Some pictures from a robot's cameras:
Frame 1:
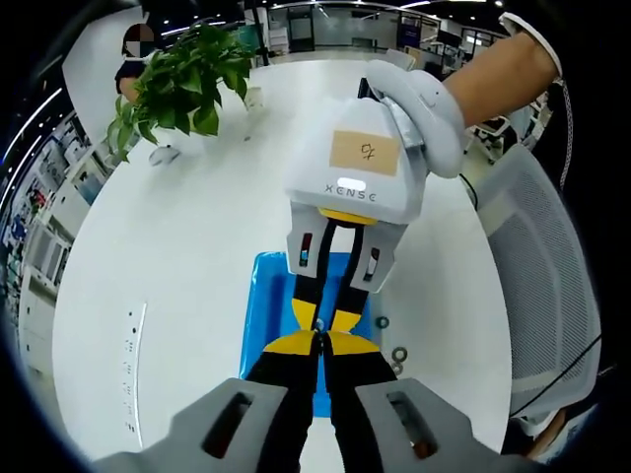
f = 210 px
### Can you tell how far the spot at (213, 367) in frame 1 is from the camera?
Its depth is about 0.199 m.

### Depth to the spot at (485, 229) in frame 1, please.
0.332 m or so.

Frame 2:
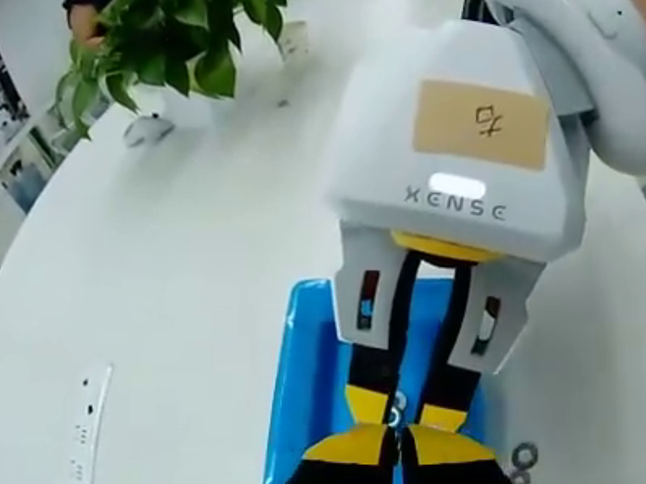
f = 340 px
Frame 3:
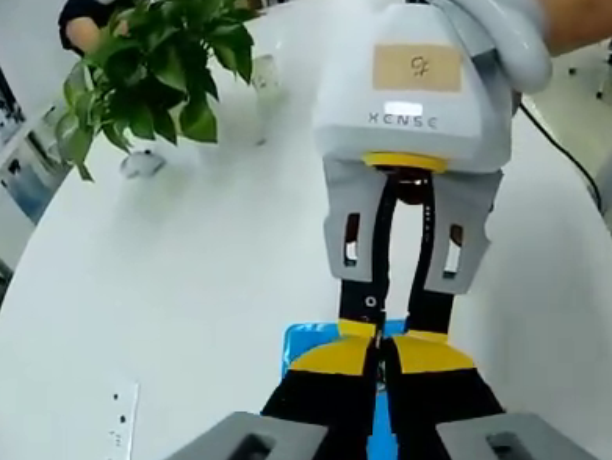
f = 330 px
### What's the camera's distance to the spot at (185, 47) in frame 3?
Somewhere near 0.383 m.

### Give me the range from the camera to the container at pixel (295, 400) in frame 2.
It's about 0.202 m away.

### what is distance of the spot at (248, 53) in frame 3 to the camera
It's about 0.504 m away.

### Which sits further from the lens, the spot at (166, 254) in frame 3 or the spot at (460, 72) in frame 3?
The spot at (166, 254) in frame 3 lies farther out.

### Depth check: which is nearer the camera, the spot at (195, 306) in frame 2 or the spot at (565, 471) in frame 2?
That's the spot at (565, 471) in frame 2.

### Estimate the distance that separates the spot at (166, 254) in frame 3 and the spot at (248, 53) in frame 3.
~0.350 m

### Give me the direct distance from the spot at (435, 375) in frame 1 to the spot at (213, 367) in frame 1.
approx 0.274 m

